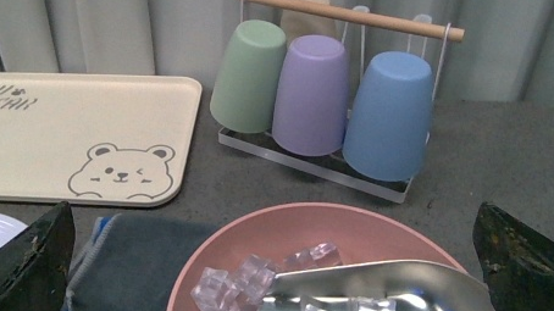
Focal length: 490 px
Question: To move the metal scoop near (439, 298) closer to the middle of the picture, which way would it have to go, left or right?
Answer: Left

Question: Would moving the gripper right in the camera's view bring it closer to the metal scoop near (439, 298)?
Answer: Yes

